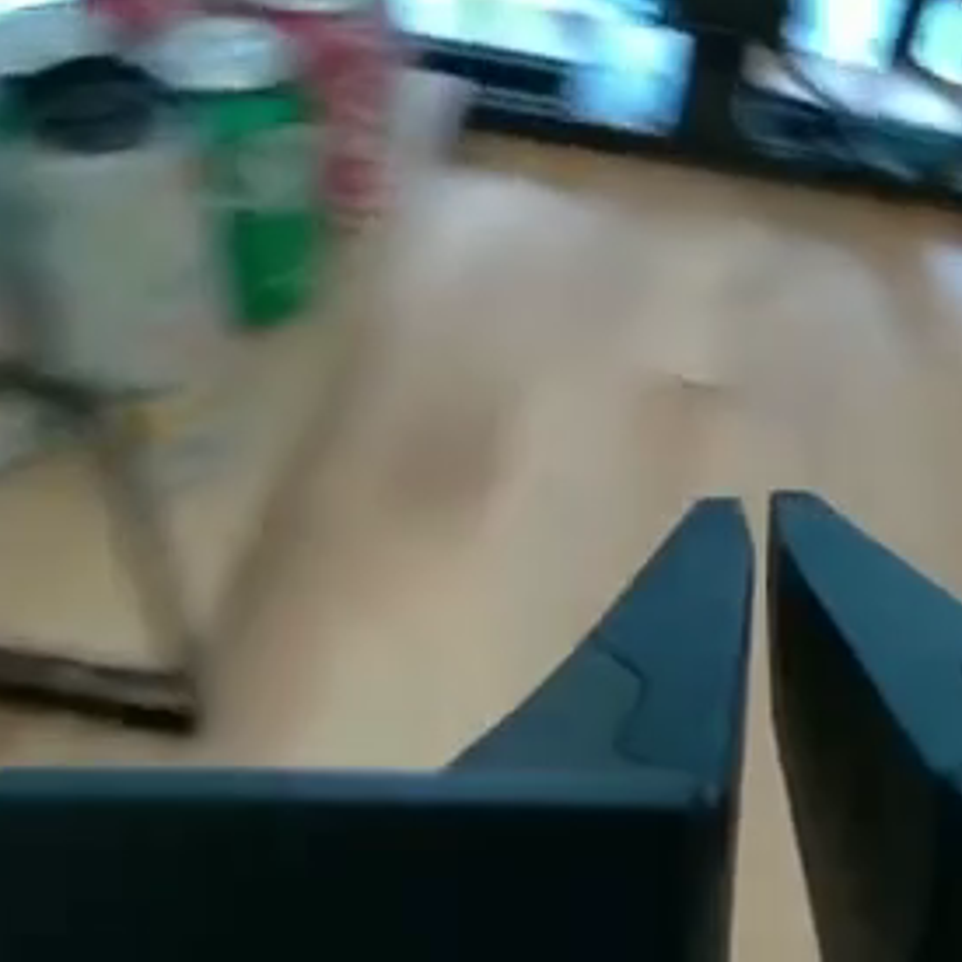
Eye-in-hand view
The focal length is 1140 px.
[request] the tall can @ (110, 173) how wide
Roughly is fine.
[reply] approx. 5cm
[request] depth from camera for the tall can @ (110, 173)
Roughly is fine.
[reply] approx. 33cm
